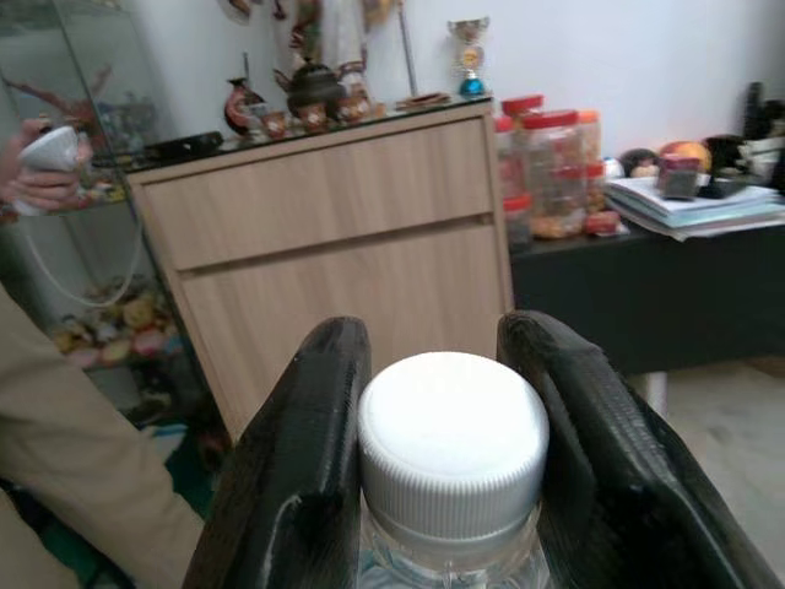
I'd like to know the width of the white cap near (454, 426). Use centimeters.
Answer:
Approximately 2.5 centimeters.
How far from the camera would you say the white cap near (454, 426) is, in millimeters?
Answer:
I'd estimate 71 millimeters.
